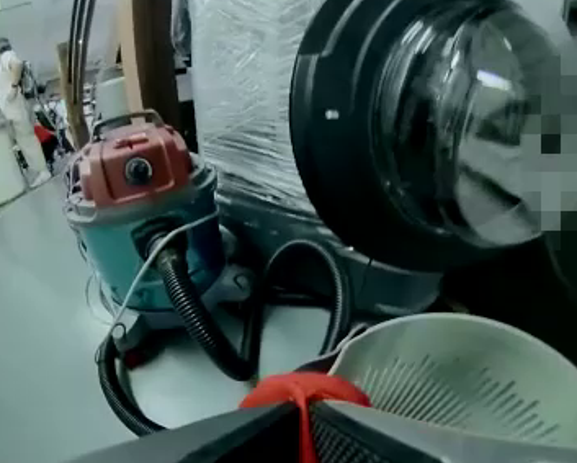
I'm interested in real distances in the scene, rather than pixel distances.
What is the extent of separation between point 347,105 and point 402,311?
45.0 centimetres

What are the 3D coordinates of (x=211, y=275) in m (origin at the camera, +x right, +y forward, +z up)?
(-0.175, 0.541, -0.097)

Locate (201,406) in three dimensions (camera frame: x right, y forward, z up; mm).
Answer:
(-169, 378, -322)

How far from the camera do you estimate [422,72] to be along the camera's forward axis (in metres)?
0.22

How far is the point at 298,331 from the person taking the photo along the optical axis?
548 mm

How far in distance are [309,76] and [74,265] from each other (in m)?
0.96

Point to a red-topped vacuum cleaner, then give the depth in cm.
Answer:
[143,177], 36.7 cm

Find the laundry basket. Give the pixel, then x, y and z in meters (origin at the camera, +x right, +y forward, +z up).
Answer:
(492,373), at (0.242, 0.205, -0.157)

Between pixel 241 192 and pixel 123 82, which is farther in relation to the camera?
pixel 123 82

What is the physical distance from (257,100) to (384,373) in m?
0.51

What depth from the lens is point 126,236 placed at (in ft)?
1.21

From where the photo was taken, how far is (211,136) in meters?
0.60

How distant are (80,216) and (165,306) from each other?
23.7 cm

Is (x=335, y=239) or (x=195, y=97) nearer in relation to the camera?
(x=335, y=239)

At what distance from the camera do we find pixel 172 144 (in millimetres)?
410

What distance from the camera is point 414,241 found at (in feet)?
1.14

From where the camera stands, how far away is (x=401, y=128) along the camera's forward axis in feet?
0.82

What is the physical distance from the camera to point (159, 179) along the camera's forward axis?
38.2 centimetres
